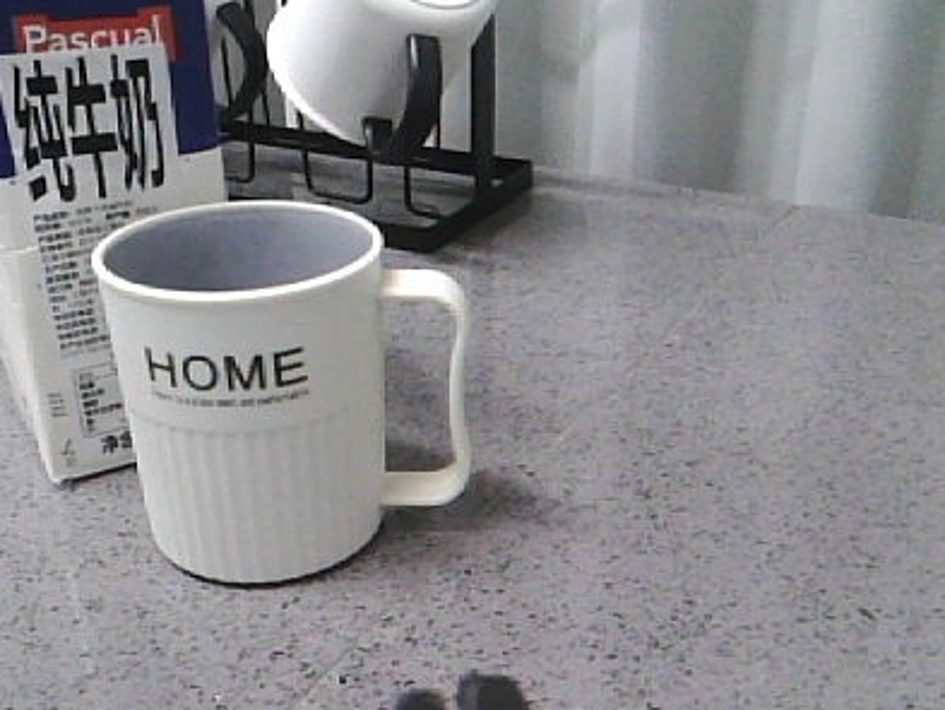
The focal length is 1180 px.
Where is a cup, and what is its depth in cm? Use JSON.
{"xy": [244, 306], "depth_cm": 30.7}
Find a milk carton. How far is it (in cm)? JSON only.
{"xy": [68, 6], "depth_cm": 33.8}
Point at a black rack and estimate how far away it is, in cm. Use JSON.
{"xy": [426, 193], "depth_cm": 68.4}
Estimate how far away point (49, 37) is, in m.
0.339
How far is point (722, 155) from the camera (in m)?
0.716
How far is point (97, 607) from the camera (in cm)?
35.5
